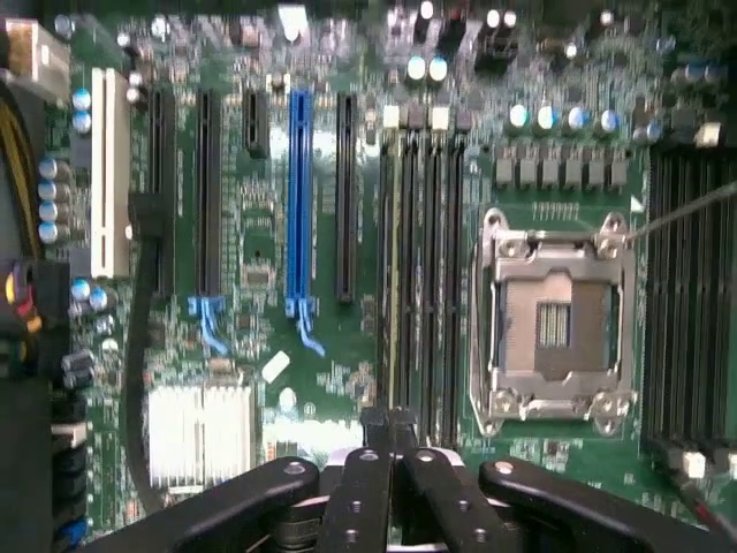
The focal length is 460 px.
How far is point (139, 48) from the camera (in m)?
0.20
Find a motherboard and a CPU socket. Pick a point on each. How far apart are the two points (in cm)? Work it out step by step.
Motherboard: at (408, 190), depth ≈ 20.4 cm
CPU socket: at (559, 304), depth ≈ 20.6 cm
Gap in the image plane ≈ 8.6 cm
Depth gap = 20.6 - 20.4 = 0.2 cm
Total distance = sqrt(gap in the image plane^2 + depth gap^2) = sqrt(8.6^2 + 0.2^2) = 8.6 cm
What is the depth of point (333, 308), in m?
0.21
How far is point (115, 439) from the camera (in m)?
0.21
